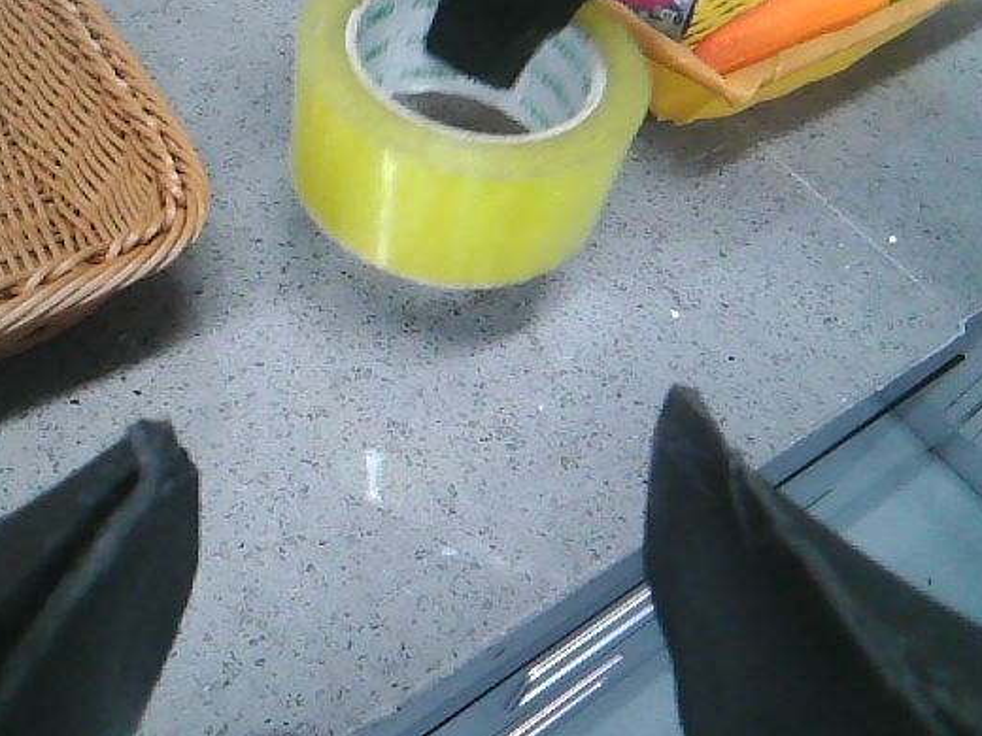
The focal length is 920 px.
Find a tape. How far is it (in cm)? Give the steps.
Position in the image: (454, 204)
Edge pixels: (299, 64), (611, 185)
Size in the image = sqrt((611 - 299)^2 + (185 - 64)^2) = 335 px
Actual size ≈ 10.3 cm
Distance = focal length * actual size / size in the image = 920 * 10.3 / 335 = 28.3 cm
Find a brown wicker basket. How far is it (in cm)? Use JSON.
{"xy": [21, 176], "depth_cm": 35.8}
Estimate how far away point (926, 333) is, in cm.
38.0
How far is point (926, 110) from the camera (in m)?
0.475
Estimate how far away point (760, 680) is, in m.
0.087
